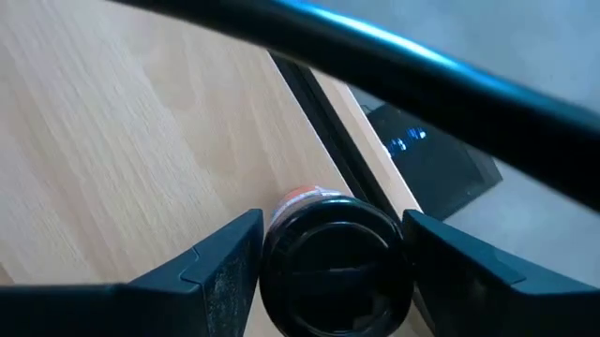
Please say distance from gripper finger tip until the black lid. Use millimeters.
26 mm
